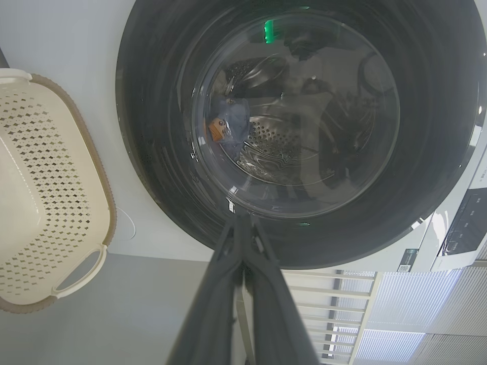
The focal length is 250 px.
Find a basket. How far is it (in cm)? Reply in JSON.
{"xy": [21, 206], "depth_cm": 42.3}
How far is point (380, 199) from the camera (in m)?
0.361
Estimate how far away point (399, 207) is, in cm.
34.9
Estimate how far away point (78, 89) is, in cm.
38.0
